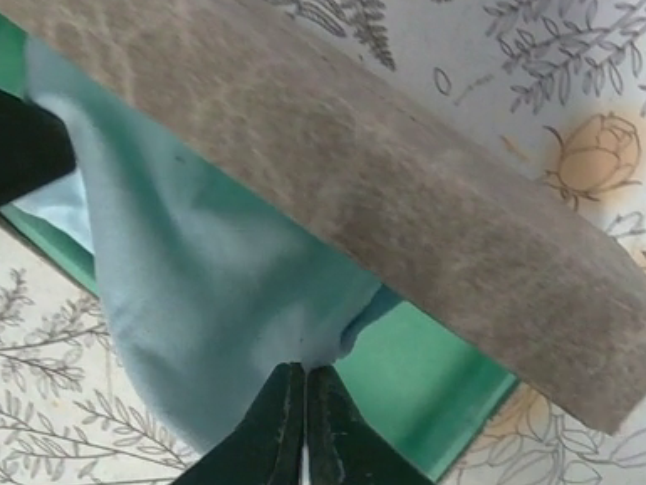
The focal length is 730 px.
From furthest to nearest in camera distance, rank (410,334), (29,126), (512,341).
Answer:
(410,334)
(29,126)
(512,341)

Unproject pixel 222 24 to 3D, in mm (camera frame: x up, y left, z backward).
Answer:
(29, 13, -98)

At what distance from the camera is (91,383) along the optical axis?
204 mm

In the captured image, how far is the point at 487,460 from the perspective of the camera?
182mm

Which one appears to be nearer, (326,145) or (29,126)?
(326,145)

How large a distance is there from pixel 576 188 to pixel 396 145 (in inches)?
3.56

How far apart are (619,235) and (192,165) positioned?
0.099 meters

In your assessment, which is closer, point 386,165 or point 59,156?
point 386,165

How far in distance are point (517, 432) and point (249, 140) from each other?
11.8 centimetres

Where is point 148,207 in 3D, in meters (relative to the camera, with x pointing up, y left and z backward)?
(0.008, 0.040, -0.166)

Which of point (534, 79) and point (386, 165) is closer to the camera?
point (386, 165)

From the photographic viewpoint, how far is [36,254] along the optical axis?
0.203 m

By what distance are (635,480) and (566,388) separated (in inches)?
4.00

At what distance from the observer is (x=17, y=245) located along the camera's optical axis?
0.204m

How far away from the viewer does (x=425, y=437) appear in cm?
17.7

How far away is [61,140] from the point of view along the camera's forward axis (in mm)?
164

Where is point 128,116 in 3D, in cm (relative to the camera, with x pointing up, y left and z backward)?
(2.8, 4.4, -16.6)

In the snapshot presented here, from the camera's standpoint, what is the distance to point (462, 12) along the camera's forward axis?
172mm

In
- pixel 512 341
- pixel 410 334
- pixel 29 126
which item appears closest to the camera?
pixel 512 341

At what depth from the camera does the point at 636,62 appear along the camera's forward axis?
165 mm

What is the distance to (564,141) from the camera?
0.557ft

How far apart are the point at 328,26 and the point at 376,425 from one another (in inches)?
3.96
